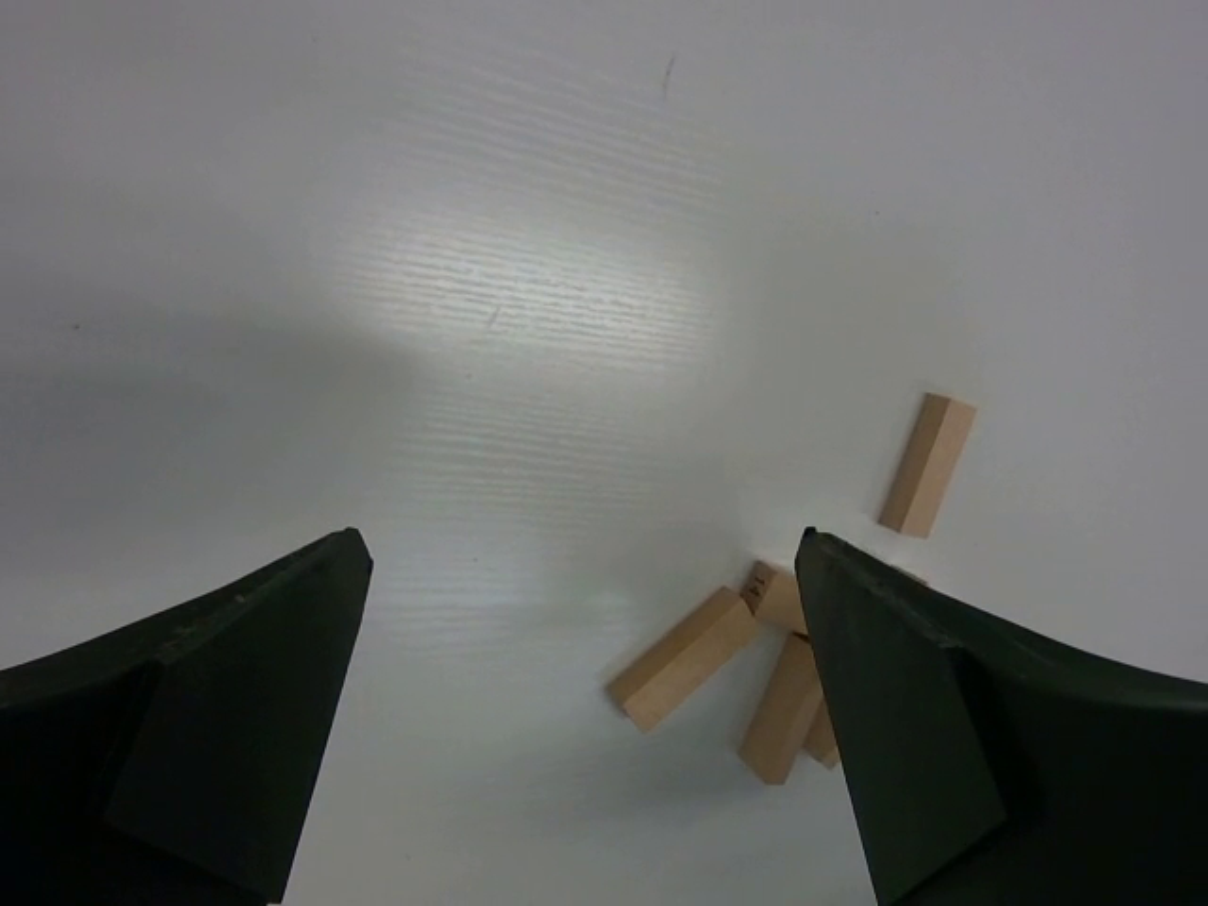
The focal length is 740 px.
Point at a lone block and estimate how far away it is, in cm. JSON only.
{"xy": [925, 467], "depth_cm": 38.4}
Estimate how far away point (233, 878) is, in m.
0.096
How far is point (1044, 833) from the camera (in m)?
0.066
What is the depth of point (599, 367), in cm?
29.3
